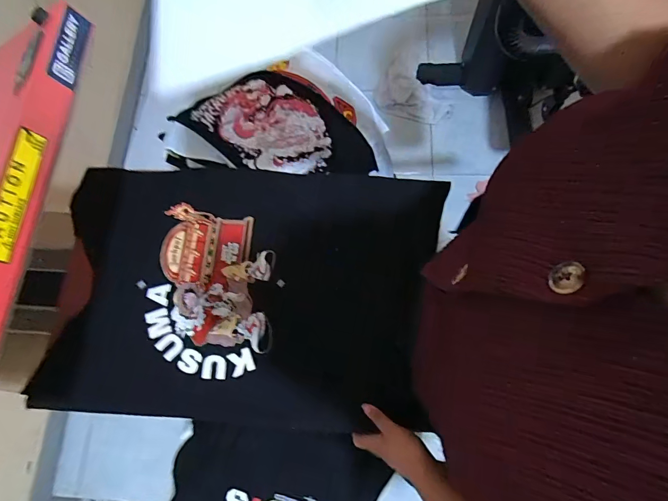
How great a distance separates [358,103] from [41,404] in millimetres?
907

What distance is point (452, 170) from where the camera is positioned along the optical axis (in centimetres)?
154.3

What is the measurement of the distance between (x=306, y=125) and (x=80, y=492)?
1.379 meters

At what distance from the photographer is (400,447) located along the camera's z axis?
21.14 inches

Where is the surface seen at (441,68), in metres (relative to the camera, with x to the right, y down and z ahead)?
(0.451, -0.768, 1.655)

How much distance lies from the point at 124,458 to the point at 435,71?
1.852 metres

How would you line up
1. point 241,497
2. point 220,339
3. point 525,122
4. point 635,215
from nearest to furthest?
1. point 635,215
2. point 220,339
3. point 241,497
4. point 525,122

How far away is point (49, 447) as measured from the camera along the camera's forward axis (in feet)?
4.222

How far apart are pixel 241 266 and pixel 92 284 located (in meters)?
0.245

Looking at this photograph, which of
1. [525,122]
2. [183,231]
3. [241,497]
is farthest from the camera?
[525,122]

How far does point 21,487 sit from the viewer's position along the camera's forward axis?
1.203m

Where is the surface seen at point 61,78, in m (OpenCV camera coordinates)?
(-0.271, -0.171, 0.381)

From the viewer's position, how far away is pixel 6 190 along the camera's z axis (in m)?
0.329

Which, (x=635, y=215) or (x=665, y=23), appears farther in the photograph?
(x=665, y=23)

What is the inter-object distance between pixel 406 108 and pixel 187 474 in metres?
1.461

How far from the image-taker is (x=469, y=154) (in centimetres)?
154.1

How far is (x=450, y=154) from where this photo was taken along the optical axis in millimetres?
1549

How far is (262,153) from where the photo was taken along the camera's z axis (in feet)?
3.076

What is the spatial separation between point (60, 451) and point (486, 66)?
216.0 cm

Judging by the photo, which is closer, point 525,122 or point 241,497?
point 241,497

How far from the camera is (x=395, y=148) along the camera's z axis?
1.554 metres

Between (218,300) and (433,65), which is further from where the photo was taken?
(433,65)

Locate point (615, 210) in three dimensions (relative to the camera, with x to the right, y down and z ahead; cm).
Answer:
(22.7, -3.3, 32.2)
